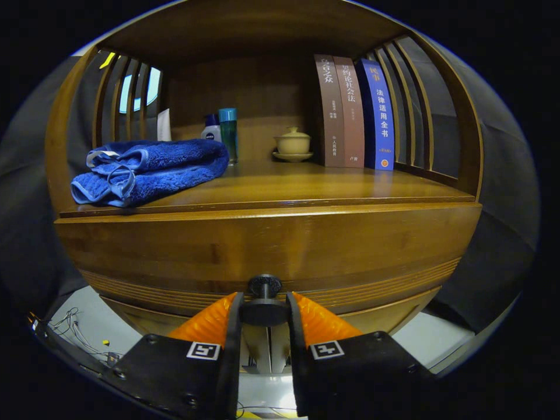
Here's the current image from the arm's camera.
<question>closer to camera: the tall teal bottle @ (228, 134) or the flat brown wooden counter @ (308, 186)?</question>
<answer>the flat brown wooden counter</answer>
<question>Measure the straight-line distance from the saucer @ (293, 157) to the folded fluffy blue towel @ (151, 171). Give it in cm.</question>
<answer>about 26.9 centimeters</answer>
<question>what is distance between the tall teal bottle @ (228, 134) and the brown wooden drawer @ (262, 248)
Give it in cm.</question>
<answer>about 32.0 centimeters</answer>
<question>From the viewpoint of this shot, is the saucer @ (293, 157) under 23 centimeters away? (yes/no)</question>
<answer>no</answer>
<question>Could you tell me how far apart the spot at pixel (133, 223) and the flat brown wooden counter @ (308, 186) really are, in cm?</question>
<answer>about 15.1 centimeters</answer>
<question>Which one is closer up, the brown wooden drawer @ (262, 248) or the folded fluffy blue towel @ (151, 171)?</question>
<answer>the brown wooden drawer</answer>
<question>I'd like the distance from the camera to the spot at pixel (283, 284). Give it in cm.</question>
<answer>about 13.6 centimeters</answer>
